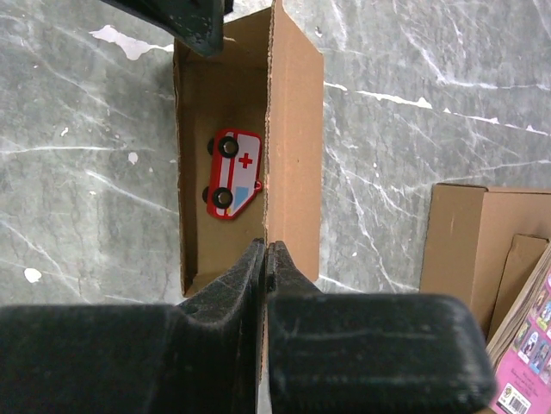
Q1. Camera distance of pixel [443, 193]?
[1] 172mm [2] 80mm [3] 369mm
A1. 3

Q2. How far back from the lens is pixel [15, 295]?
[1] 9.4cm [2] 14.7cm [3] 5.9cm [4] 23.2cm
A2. 4

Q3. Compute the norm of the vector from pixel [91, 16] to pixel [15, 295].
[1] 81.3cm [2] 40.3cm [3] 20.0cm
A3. 3

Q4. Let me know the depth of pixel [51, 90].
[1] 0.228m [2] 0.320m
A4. 1

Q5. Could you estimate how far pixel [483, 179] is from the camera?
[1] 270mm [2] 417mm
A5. 2

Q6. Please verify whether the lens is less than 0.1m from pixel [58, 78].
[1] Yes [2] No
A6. 2

